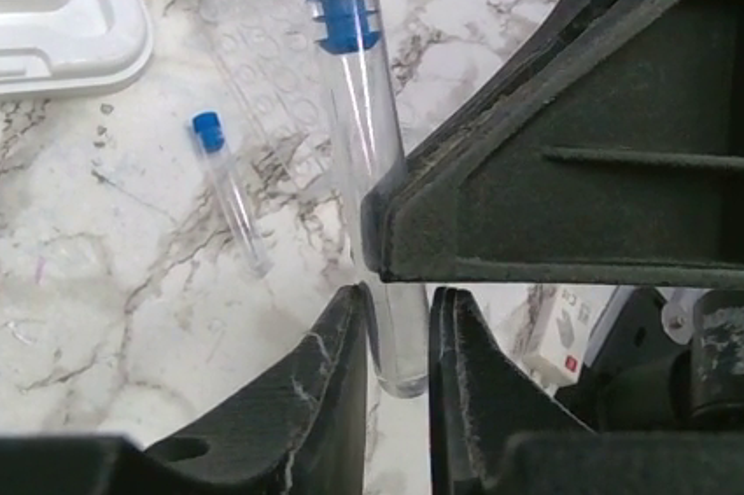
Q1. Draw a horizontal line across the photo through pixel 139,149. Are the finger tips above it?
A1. no

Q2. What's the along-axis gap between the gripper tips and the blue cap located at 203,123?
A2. 18.9 cm

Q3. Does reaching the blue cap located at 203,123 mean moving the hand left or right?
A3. left

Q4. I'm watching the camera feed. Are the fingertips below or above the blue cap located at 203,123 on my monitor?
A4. below

